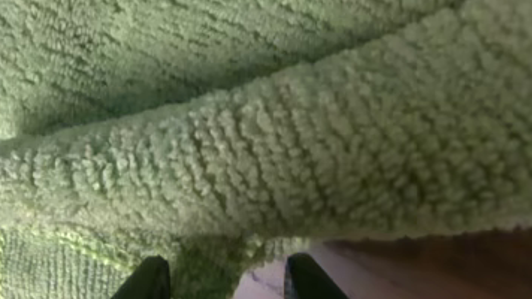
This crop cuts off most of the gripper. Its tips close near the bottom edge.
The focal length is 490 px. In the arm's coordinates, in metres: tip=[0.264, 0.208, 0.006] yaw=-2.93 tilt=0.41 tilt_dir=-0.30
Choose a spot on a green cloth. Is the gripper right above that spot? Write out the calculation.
Green cloth: pixel (203, 56)
Going straight down, the gripper lands at: (228, 280)
Gap right in the picture ≈ -0.012 m
Gap up in the picture ≈ 0.044 m
Picture right, in the arm's axes = (cos(yaw), sin(yaw)) = (cos(-2.93), sin(-2.93)) = (-0.978, -0.210)
Picture up, in the arm's axes = (-sin(yaw), cos(yaw)) = (0.210, -0.978)
Move = gap right × picture right + gap up × picture up = -0.012 × (-0.978, -0.210) + 0.044 × (0.210, -0.978) = (0.021, -0.041) m
Target = tip + move = (0.264, 0.208) + (0.021, -0.041) = (0.285, 0.167) m
Distance to move = √(0.021² + (-0.041)²) = 0.046 m
Lined up (within 0.02 m)? 0.046 ≥ 0.02, so no
